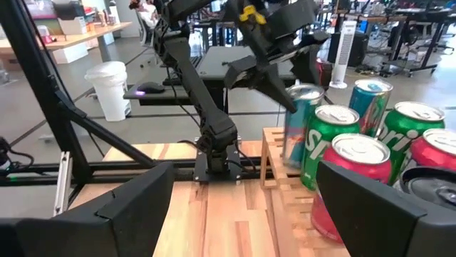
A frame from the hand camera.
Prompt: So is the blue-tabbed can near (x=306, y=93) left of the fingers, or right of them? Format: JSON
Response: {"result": "right"}

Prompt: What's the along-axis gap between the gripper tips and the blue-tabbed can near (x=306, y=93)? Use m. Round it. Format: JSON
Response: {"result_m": 0.24}

